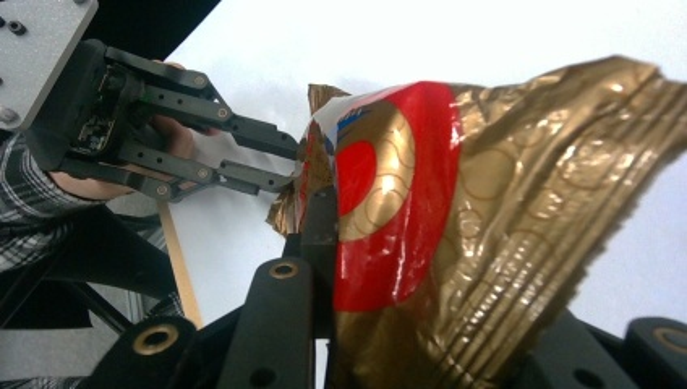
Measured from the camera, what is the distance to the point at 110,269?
1.298 feet

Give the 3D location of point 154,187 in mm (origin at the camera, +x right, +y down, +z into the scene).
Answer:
(-102, -4, 190)

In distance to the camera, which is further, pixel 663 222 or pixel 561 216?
pixel 663 222

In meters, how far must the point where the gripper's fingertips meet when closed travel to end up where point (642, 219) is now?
0.104

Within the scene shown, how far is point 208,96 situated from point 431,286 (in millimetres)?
187

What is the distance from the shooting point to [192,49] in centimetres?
36.5

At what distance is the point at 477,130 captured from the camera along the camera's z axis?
64 mm

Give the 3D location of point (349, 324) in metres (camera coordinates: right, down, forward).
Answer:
(0.001, 0.027, 0.072)

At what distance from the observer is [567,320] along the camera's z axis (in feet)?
0.219

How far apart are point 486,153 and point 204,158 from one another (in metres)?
0.268

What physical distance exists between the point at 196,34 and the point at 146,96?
0.211m

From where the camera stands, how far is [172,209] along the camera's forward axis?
0.286 meters

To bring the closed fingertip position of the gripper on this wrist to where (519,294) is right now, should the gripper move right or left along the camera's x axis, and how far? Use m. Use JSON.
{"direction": "right", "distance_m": 0.020}

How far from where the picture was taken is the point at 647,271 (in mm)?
124

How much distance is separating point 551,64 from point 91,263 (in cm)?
45.0

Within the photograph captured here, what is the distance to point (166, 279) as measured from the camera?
441mm

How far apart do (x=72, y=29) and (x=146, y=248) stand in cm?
32.3

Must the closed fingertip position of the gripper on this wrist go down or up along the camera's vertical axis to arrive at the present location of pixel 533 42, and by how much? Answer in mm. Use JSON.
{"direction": "up", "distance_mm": 84}

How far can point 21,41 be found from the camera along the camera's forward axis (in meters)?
0.150

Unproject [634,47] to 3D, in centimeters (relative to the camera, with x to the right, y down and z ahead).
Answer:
(12.8, -6.4, 15.4)

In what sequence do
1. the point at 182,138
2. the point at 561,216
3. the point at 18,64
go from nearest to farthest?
1. the point at 561,216
2. the point at 18,64
3. the point at 182,138

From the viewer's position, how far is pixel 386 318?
0.229 ft

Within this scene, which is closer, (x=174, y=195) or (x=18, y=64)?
(x=18, y=64)

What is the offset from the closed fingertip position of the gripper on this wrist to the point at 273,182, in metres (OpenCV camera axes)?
(-0.047, -0.013, 0.082)

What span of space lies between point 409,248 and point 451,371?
0.076ft

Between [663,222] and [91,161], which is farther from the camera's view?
[91,161]

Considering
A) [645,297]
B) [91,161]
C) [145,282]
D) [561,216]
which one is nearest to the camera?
[561,216]
